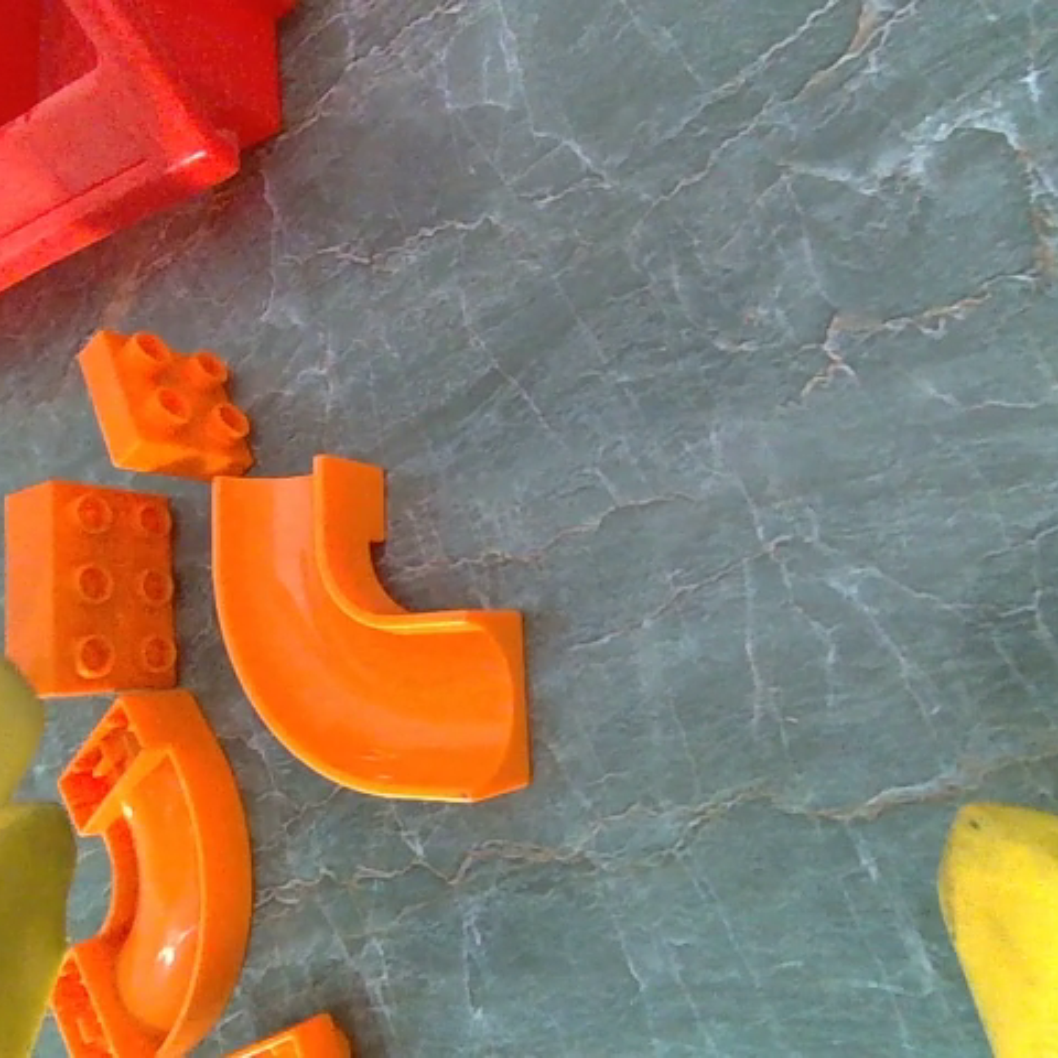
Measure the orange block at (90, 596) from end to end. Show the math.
Real span ≈ 4.6 cm
Opposite edges: (90, 486), (90, 693)
Apparent span = 693 - 486 = 207 px
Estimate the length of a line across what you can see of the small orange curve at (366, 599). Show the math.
Real span ≈ 6.5 cm
Opposite edges: (360, 464), (377, 794)
Apparent span = sqrt((377 - 360)^2 + (794 - 464)^2) = 330 px
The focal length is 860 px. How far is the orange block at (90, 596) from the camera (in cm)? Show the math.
Depth = focal length * real span / apparent span = 860 * 4.6 / 207 = 19.1 cm
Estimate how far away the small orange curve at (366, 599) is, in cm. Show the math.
Depth = focal length * real span / apparent span = 860 * 6.5 / 330 = 16.9 cm
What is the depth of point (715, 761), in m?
0.139
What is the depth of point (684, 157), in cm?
15.2
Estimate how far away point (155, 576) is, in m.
0.207
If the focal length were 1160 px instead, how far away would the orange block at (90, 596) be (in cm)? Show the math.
Depth = focal length * real span / apparent span = 1160 * 4.6 / 207 = 25.8 cm
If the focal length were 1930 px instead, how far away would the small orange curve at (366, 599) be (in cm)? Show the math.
Depth = focal length * real span / apparent span = 1930 * 6.5 / 330 = 38.0 cm
